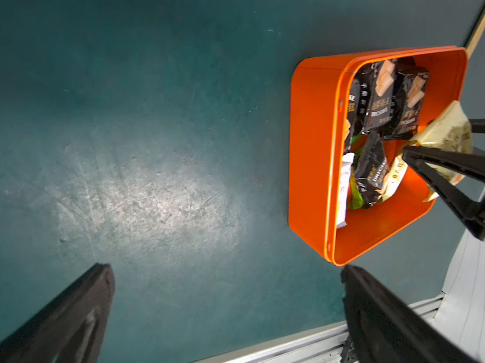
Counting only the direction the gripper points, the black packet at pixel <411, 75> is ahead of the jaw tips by 7.4 in.
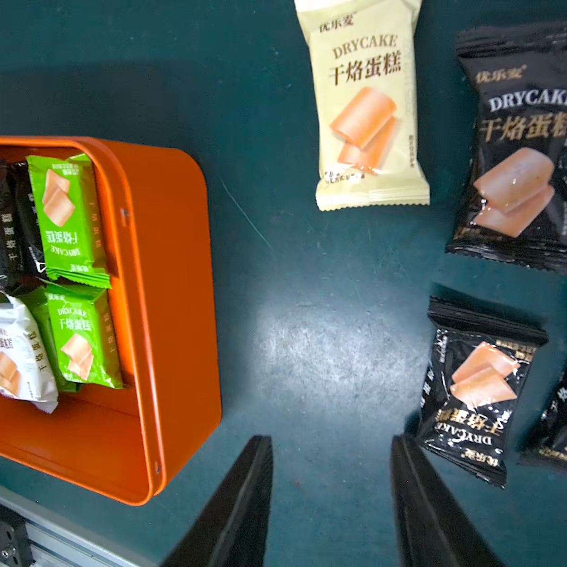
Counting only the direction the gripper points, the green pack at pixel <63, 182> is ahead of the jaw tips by 5.1 in.
